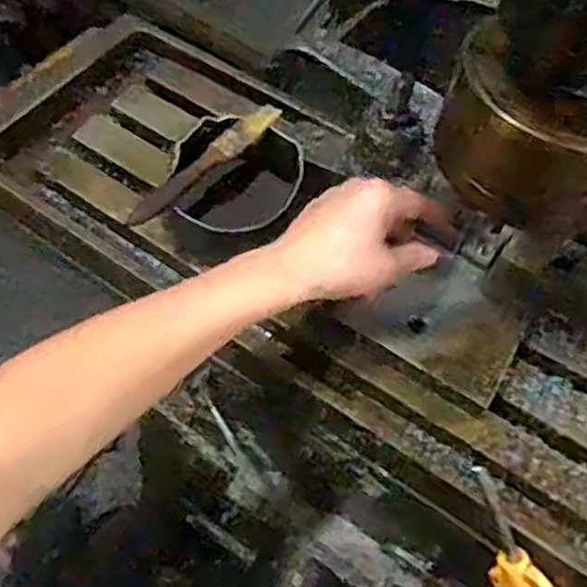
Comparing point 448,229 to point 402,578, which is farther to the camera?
point 402,578

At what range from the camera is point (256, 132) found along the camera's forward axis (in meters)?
0.553

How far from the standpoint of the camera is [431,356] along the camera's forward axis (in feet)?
1.712

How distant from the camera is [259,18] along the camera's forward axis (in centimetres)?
149.0

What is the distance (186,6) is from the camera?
1.451 metres

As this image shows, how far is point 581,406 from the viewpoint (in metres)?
0.533

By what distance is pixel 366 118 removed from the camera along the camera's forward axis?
533 mm

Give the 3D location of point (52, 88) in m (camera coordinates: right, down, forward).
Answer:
(-0.223, -0.189, 0.645)

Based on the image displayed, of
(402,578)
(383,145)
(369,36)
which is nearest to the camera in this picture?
(383,145)

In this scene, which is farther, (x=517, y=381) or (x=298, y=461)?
(x=298, y=461)

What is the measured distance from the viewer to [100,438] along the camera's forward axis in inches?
14.88

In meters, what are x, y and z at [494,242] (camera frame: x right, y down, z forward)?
(0.147, -0.039, 0.546)

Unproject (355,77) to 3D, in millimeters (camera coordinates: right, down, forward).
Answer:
(58, -203, 672)

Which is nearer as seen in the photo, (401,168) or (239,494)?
(401,168)

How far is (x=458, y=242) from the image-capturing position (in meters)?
0.549

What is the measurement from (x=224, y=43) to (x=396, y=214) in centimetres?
115.1

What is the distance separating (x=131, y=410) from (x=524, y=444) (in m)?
0.270

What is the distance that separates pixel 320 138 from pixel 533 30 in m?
0.224

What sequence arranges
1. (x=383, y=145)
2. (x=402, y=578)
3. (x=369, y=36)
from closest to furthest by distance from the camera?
(x=383, y=145), (x=402, y=578), (x=369, y=36)

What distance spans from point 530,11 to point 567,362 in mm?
265

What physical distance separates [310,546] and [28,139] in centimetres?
42.9

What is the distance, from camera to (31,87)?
0.635 m

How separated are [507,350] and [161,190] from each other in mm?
266
